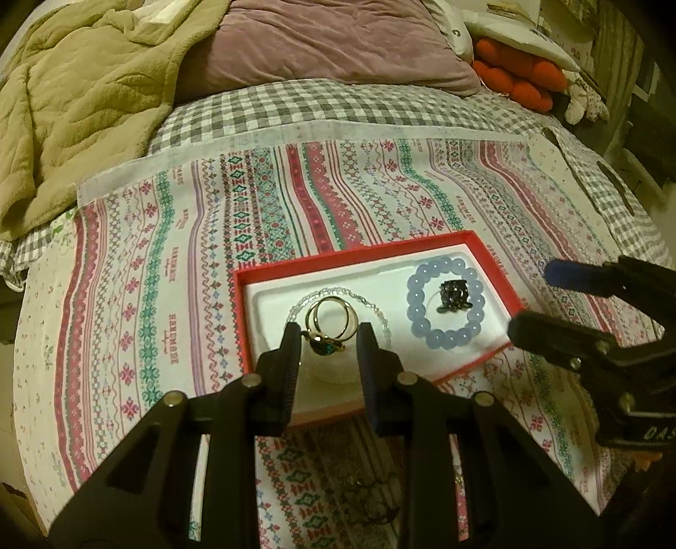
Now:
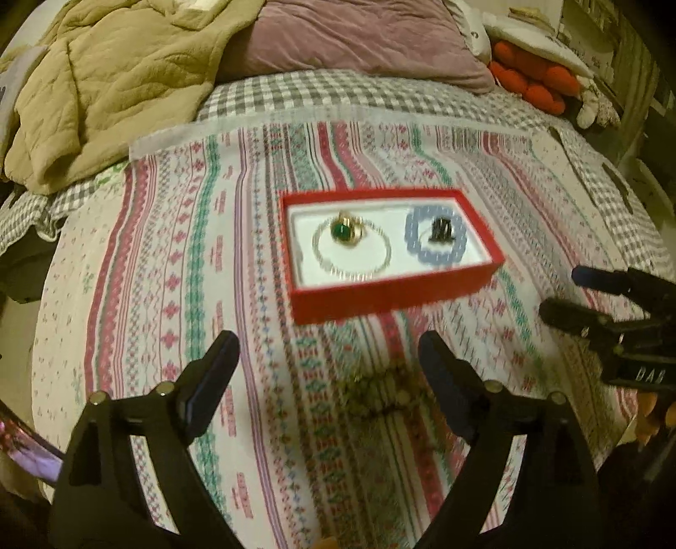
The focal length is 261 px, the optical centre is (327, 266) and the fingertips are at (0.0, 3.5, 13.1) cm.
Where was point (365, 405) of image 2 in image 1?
[367, 511]
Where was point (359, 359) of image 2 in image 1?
[357, 466]
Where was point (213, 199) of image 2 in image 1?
[164, 259]
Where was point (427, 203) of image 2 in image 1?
[431, 256]
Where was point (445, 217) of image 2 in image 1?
[459, 277]
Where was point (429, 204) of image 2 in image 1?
[434, 256]
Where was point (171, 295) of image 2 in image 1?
[127, 390]
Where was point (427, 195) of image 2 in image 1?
[431, 244]
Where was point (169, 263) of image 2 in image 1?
[120, 348]
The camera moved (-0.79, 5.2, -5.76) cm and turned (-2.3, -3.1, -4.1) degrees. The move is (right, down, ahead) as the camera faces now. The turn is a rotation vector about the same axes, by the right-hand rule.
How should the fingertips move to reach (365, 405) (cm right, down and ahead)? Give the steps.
Same point in image 1: (367, 511)
Lens distortion: too large to triangulate
Depth by eye ≈ 17.2 cm
Right of the camera ≈ 2.8 cm
Down from the camera ≈ 10.2 cm
From the fingertips = (right, down, depth) - fingertips = (2.8, 10.2, 17.2) - (0.0, 3.5, 13.1) = (2.8, 6.7, 4.1) cm
Between the fingers? no
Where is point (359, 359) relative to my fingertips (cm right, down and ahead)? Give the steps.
Same point in image 1: (357, 466)
Lens distortion: too large to triangulate
Depth by eye ≈ 19.1 cm
Right of the camera ≈ 2.5 cm
Down from the camera ≈ 7.2 cm
From the fingertips = (right, down, depth) - fingertips = (2.5, 7.2, 19.1) - (0.0, 3.5, 13.1) = (2.5, 3.7, 6.0) cm
Between the fingers? no
